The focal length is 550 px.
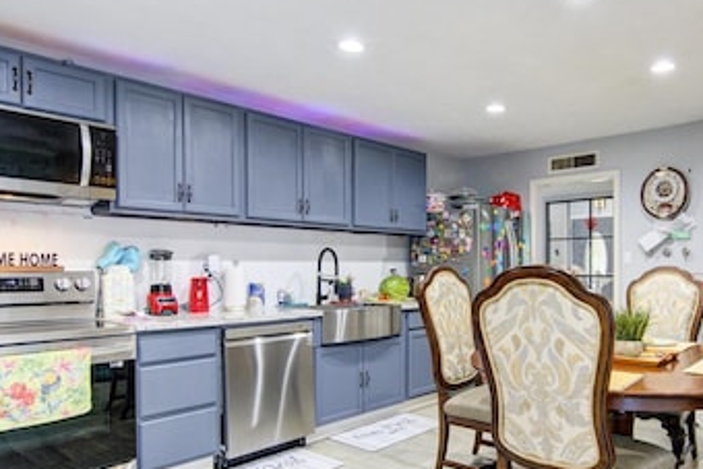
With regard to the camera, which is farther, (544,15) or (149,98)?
(149,98)

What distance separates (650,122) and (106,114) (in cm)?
387

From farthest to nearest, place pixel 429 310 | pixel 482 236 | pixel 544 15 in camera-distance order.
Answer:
pixel 482 236, pixel 429 310, pixel 544 15

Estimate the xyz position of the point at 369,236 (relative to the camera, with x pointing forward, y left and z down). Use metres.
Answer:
(5.12, -0.21, 0.03)

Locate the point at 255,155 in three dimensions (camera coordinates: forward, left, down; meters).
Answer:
(3.97, 0.60, -0.51)

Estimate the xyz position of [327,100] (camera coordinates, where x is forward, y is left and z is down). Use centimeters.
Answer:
(403, 12, -92)

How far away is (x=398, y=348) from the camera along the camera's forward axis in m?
4.35

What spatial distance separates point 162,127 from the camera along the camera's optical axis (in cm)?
358

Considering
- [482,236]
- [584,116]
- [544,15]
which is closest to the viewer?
[544,15]

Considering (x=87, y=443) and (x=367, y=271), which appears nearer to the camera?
(x=87, y=443)

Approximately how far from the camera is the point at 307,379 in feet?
11.9

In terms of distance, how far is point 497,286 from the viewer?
68.8 inches

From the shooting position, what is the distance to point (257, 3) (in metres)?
2.68

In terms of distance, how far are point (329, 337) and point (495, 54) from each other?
212 centimetres

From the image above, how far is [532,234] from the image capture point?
5.24 m

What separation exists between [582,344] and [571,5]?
1.66 meters

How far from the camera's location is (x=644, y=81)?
332 cm

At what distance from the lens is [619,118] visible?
4.18 m

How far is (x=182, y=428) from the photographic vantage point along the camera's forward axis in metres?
3.16

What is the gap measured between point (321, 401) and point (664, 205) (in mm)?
3200

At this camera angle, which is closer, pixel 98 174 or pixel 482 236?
pixel 98 174

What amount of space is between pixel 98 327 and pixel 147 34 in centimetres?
149

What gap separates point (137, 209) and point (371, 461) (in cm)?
201
